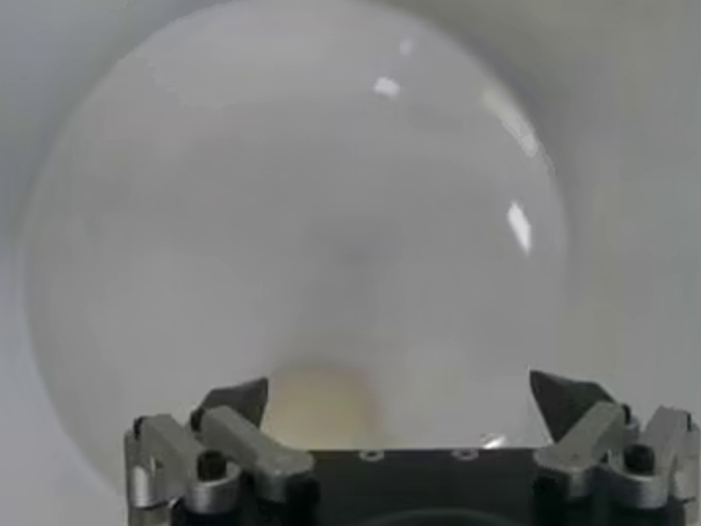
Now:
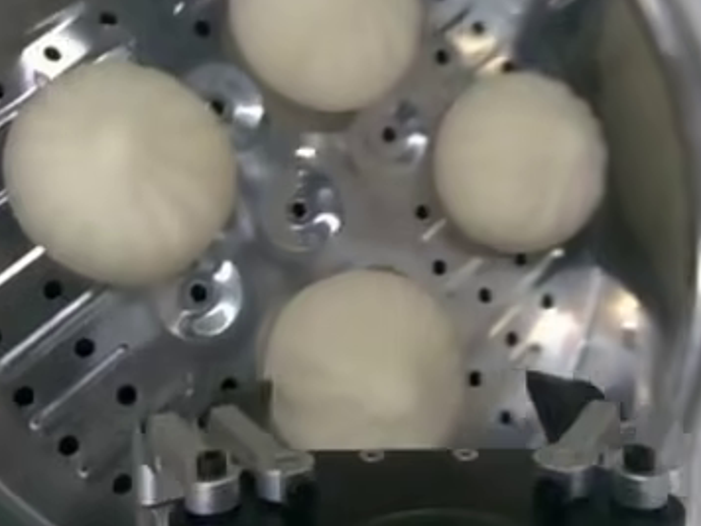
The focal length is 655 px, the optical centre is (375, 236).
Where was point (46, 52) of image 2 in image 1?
out of view
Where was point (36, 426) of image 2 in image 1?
out of view
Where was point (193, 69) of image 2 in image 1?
out of view
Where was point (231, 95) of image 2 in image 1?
out of view
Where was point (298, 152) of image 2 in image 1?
out of view
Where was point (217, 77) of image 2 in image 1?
out of view
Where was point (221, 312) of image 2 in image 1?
out of view
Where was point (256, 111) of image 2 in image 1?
out of view
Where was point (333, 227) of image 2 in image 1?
out of view
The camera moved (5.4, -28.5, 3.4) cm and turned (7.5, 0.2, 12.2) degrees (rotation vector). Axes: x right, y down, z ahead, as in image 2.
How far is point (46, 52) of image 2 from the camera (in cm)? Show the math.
Match in image 1: out of view, so can't triangulate
Estimated depth ~ 24.4 cm
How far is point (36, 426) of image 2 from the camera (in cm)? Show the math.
Match in image 1: out of view, so can't triangulate
Estimated depth ~ 22.5 cm
